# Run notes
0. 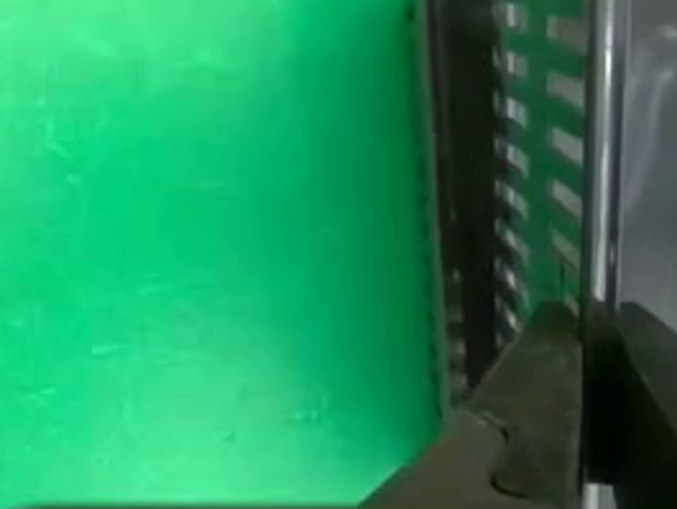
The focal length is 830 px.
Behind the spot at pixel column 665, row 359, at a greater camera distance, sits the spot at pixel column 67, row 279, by 10 cm.
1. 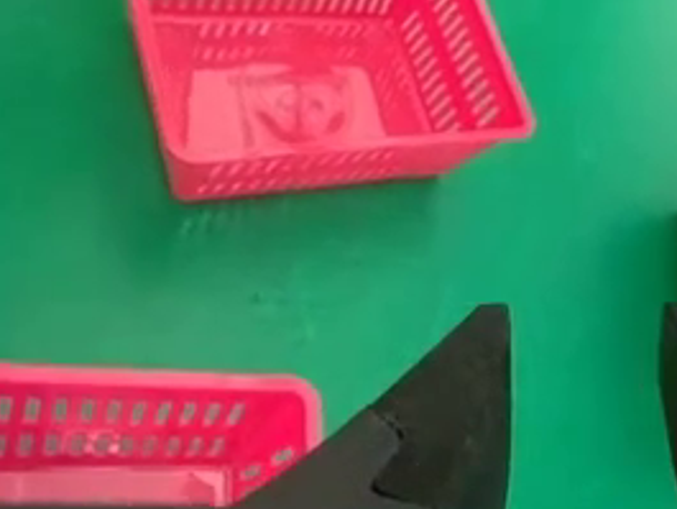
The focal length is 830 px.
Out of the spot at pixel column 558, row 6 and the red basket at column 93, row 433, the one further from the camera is the spot at pixel column 558, row 6.
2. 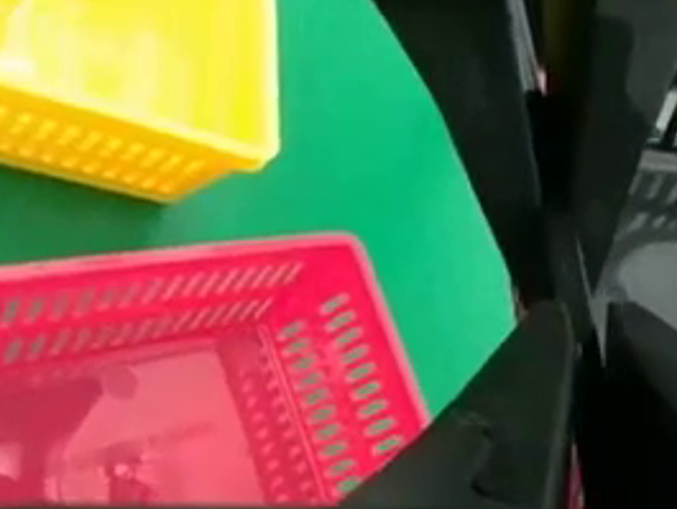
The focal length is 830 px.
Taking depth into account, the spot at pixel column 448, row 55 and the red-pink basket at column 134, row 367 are 22 cm apart.
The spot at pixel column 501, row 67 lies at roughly 10 cm from the camera.
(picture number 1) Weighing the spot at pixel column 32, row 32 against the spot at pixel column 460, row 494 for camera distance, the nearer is the spot at pixel column 460, row 494.
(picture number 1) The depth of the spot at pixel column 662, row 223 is 43 cm.
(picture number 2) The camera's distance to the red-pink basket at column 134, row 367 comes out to 30 cm.
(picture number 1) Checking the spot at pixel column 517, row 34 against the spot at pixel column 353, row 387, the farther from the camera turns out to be the spot at pixel column 517, row 34.
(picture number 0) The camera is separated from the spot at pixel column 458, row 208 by 16 cm.
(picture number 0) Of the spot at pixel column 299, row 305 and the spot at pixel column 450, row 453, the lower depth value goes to the spot at pixel column 450, row 453.
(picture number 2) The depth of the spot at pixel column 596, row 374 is 10 cm.
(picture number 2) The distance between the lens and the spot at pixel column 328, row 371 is 30 cm.
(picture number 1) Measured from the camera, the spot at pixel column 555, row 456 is 35 cm away.
